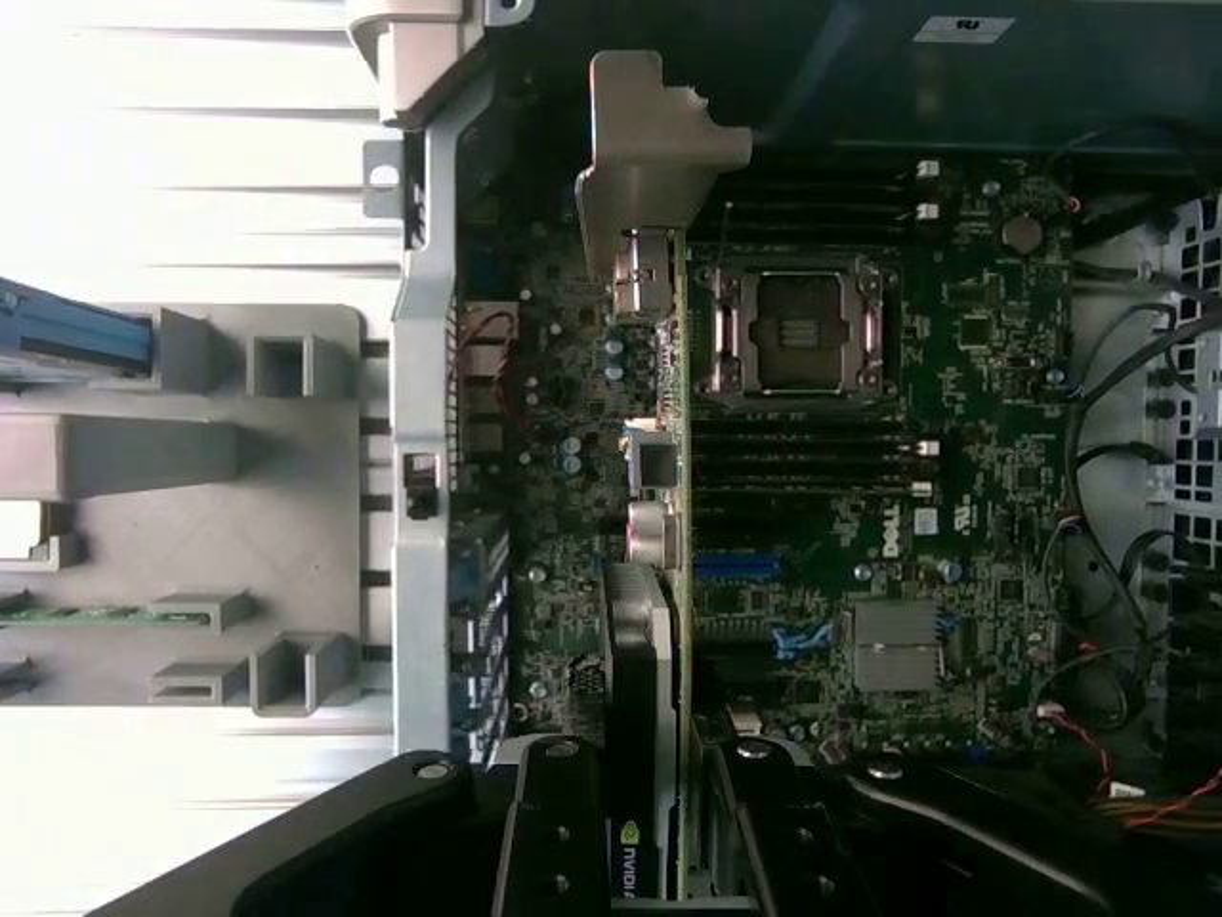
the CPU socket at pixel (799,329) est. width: 3.2 in
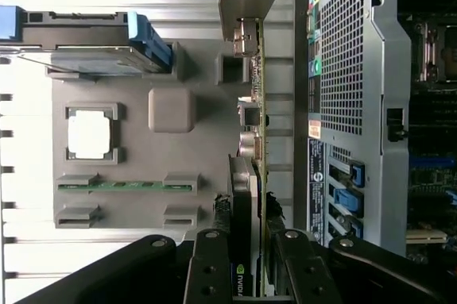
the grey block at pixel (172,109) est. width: 1.2 in
